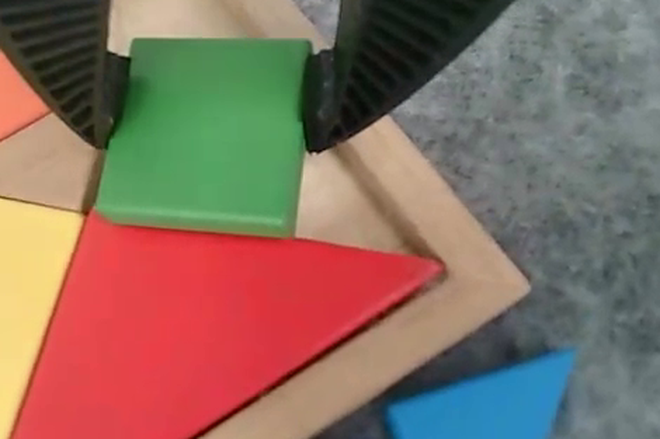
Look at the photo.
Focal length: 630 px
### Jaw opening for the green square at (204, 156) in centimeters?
about 3.7 cm

